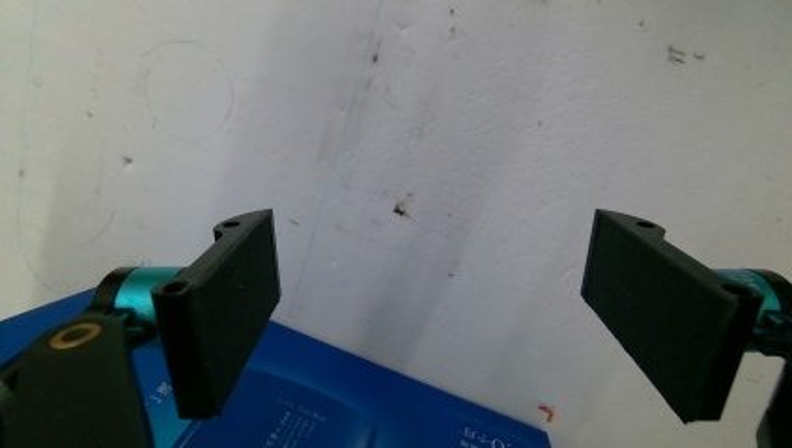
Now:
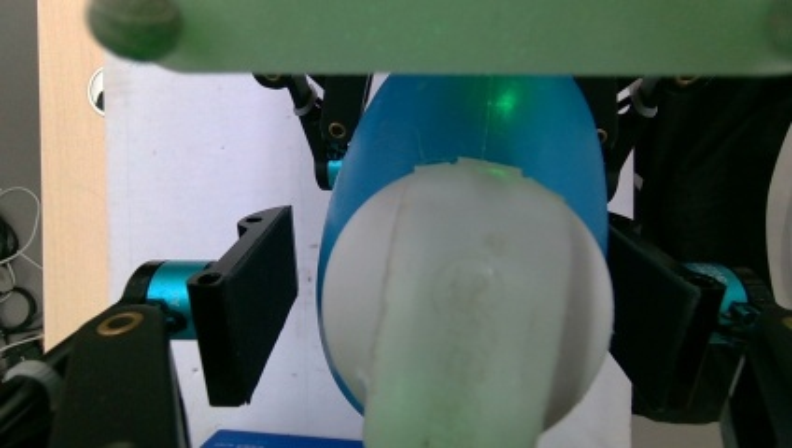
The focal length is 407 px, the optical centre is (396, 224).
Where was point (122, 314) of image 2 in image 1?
on the gripper
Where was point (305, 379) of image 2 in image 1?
[310, 237]
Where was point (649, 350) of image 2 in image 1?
on the gripper
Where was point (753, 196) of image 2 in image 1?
out of view
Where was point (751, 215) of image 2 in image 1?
out of view
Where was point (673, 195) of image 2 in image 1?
out of view
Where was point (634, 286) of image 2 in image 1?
on the gripper
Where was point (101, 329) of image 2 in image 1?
on the gripper
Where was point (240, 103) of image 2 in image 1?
out of view
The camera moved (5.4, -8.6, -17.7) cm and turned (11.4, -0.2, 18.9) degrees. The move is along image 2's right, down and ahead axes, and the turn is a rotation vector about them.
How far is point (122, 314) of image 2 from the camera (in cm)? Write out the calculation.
In image 1: it moves with the camera, so can't triangulate
Estimated depth ≈ 6.7 cm
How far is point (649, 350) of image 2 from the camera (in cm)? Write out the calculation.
In image 1: it moves with the camera, so can't triangulate
Estimated depth ≈ 8.0 cm
